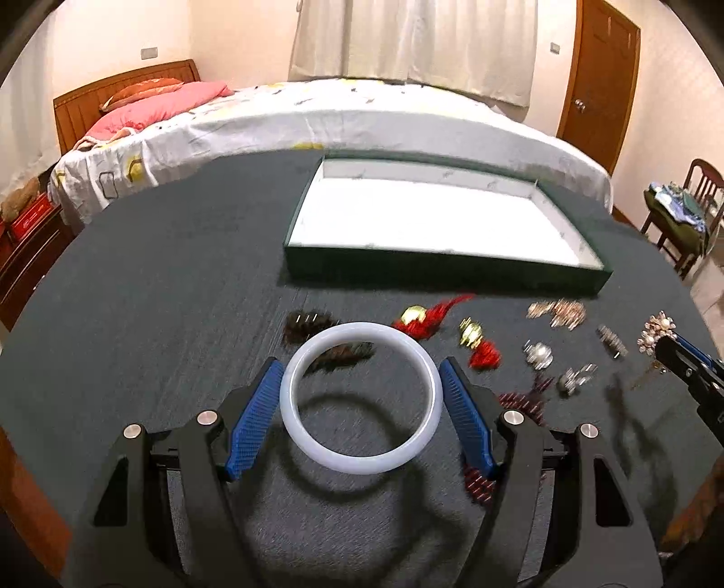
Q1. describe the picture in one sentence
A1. A gripper holds a pale ring over a dark tabletop with small shiny ornaments and a shallow white-lined tray, with a bed, curtain, door and chair behind.

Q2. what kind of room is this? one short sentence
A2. It looks like a bedroom.

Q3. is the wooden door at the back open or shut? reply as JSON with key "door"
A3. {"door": "shut"}

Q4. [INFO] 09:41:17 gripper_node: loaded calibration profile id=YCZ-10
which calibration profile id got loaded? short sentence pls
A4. The loaded profile id is YCZ-10.

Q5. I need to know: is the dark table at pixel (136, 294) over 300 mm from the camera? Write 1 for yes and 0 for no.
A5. 0

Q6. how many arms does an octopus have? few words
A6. Eight arms

